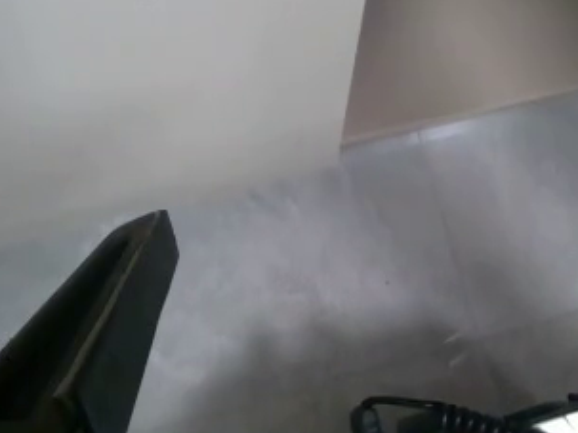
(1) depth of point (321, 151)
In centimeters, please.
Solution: Maybe 58.6 cm.
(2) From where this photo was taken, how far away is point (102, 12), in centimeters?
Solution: About 28.8 cm.
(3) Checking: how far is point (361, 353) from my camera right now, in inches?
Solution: Its depth is about 27.7 in.
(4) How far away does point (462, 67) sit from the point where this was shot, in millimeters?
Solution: Somewhere near 635 mm.
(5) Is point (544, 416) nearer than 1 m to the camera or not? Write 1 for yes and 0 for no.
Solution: 1
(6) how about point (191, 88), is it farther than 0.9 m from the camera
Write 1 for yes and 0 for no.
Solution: 0
